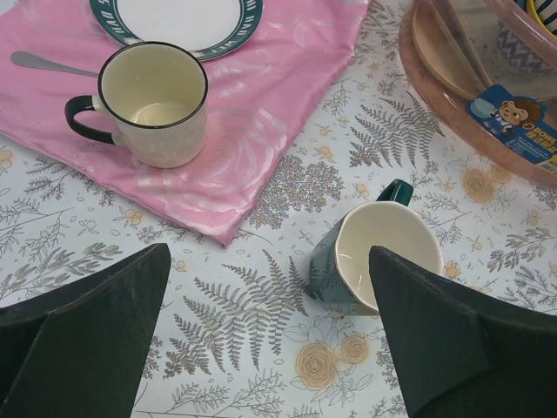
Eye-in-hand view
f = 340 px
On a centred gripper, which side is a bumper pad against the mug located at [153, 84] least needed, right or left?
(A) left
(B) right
B
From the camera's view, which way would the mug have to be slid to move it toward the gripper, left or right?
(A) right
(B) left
A
